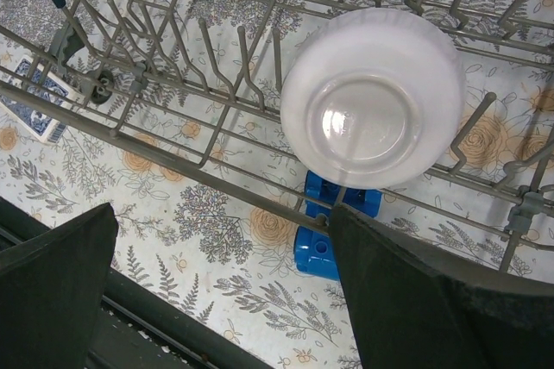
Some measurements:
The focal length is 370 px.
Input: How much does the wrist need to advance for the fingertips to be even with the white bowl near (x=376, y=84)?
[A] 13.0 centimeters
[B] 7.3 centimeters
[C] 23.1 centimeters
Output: B
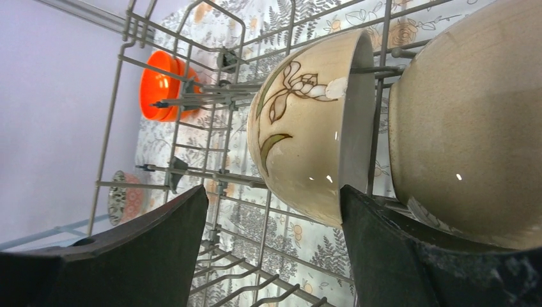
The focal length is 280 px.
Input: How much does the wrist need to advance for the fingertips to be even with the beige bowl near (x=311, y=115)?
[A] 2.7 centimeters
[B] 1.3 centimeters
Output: B
